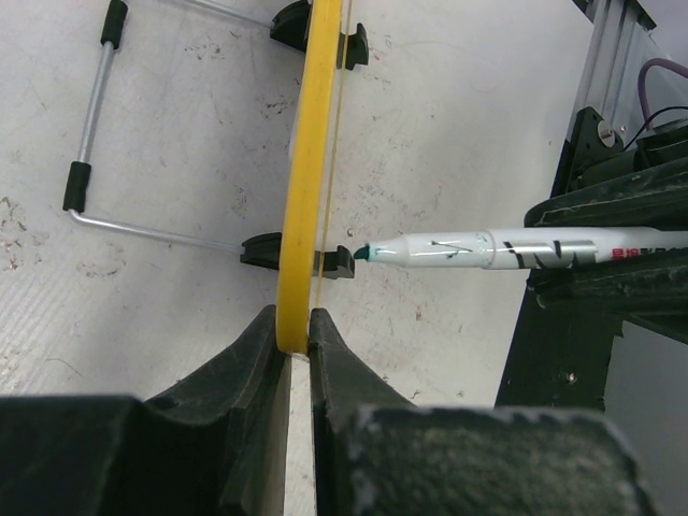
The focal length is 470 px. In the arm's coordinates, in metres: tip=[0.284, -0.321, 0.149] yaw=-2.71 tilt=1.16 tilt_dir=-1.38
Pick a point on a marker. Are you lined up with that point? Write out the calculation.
Marker: at (529, 247)
Going straight down, the gripper lands at: (194, 336)
Gap right in the picture ≈ 0.027 m
Gap up in the picture ≈ 0.012 m
Picture right, in the arm's axes = (cos(yaw), sin(yaw)) = (cos(-2.71), sin(-2.71)) = (-0.908, -0.418)
Picture up, in the arm's axes = (-sin(yaw), cos(yaw)) = (0.418, -0.908)
Move = gap right · picture right + gap up · picture up = 0.027 · (-0.908, -0.418) + 0.012 · (0.418, -0.908) = (-0.019, -0.022) m
Target = tip + move = (0.284, -0.321) + (-0.019, -0.022) = (0.265, -0.343) m
Distance to move = √((-0.019)² + (-0.022)²) = 0.029 m
Lined up (within 0.02 m)? 0.029 ≥ 0.02, so no
